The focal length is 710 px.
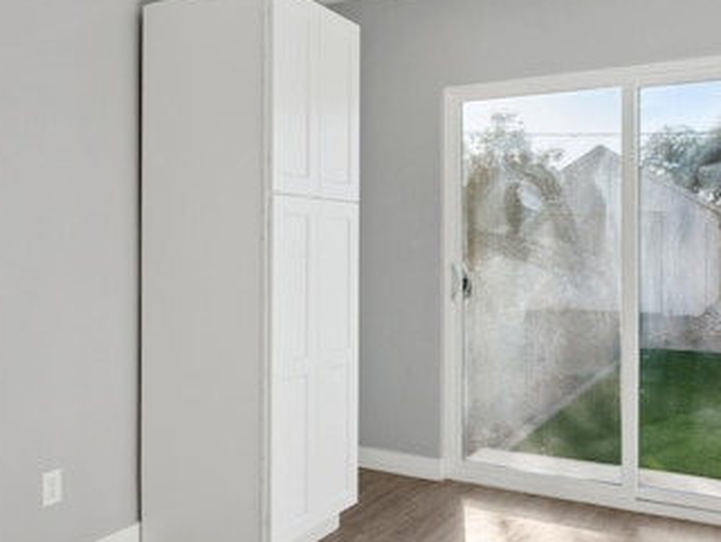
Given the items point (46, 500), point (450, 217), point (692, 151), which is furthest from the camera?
point (450, 217)

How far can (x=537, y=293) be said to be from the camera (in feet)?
12.2

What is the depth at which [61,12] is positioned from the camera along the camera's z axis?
2637 millimetres

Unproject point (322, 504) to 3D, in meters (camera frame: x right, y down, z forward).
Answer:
(-0.16, 0.99, 3.05)

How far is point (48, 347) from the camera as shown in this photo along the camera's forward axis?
262cm

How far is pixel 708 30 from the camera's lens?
3.19 m

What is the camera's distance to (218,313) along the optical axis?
281 cm

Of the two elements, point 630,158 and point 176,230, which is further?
point 630,158

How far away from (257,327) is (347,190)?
800mm

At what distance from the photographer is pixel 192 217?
2865 mm

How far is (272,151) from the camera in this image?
8.83ft

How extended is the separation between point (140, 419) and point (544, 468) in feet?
6.68

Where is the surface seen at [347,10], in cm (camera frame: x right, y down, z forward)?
(-8, -155, 417)

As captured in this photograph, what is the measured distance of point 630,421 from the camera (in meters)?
3.45

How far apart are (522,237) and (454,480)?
1.36 m

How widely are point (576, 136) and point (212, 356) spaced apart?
6.91 ft

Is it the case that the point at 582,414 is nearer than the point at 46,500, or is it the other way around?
the point at 46,500

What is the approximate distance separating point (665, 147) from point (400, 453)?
6.98ft

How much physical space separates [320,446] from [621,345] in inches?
61.0

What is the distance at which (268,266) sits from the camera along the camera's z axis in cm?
270

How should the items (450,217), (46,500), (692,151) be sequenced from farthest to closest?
(450,217) > (692,151) > (46,500)

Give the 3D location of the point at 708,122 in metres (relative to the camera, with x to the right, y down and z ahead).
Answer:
(1.61, -0.69, 3.26)
